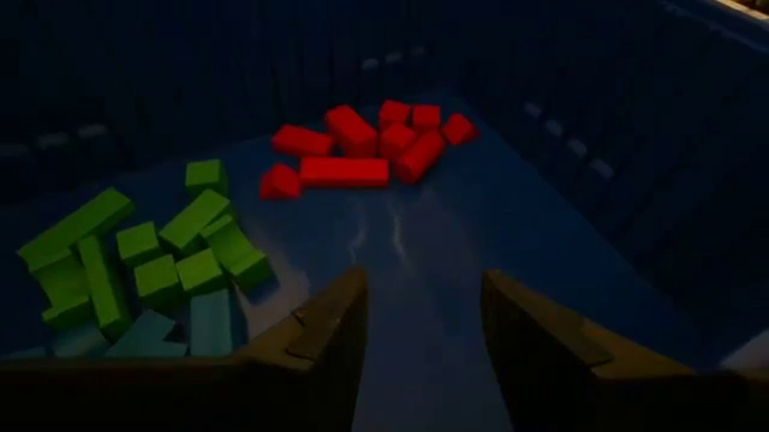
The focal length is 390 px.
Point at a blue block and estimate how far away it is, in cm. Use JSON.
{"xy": [209, 306], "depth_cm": 29.3}
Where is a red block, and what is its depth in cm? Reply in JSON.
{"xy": [325, 172], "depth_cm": 40.2}
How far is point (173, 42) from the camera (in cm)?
33.7
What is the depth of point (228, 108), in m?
0.407
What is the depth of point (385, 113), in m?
0.443
